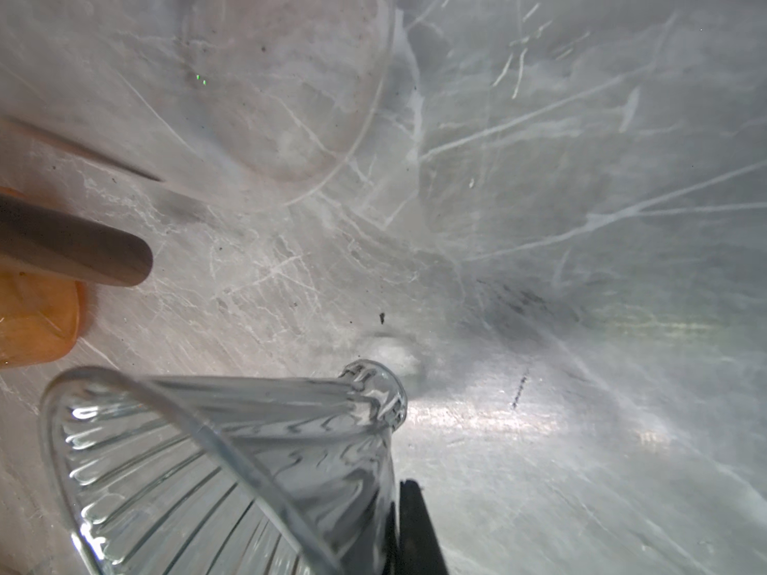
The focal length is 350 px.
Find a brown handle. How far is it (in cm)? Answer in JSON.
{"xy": [43, 241], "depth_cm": 10.7}
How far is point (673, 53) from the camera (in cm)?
9.8
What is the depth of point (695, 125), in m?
0.10
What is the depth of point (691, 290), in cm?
10.8
